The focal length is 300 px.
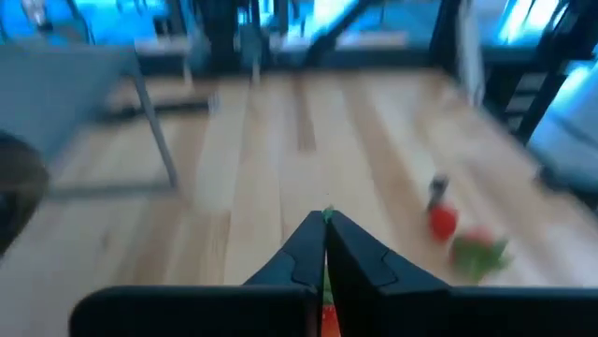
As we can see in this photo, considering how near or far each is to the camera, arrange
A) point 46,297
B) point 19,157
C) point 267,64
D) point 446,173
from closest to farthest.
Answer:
point 19,157, point 46,297, point 446,173, point 267,64

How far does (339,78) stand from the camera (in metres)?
0.481

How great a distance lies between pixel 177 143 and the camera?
350 millimetres

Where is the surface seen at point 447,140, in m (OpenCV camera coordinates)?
(0.172, -0.036, 0.355)

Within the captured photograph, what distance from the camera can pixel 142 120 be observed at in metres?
0.389

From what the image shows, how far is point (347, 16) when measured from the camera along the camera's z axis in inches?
18.12

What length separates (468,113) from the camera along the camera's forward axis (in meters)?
0.402

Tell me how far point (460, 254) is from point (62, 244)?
0.312 meters

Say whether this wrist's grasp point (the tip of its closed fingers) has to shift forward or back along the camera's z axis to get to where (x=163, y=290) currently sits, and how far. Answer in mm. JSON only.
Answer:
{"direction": "back", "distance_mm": 75}

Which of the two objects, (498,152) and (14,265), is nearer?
(14,265)

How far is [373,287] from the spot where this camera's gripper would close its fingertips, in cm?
5.1

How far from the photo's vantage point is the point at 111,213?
0.270 metres

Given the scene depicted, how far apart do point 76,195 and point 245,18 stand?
0.337 metres

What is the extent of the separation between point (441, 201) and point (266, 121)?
0.224m

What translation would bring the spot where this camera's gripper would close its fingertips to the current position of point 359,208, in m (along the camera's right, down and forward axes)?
(0.043, 0.015, 0.167)

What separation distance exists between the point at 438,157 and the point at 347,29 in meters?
0.263

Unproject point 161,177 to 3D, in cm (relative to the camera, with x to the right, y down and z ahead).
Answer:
(-14.2, 0.6, 30.6)

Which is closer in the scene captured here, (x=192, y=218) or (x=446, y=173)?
(x=192, y=218)

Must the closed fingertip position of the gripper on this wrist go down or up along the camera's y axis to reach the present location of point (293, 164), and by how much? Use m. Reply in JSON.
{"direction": "up", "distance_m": 0.027}

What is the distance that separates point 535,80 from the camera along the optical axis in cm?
52.5

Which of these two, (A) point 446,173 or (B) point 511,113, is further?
(B) point 511,113

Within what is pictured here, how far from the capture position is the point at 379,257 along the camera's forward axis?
70mm

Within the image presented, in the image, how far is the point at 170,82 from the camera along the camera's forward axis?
0.469 metres

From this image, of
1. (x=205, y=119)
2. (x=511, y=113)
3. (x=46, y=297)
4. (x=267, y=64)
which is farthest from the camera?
(x=511, y=113)

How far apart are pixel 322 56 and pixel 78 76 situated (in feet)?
1.239

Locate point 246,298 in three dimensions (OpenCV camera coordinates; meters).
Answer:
(-0.006, 0.014, 0.034)

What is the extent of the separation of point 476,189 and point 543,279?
0.095m
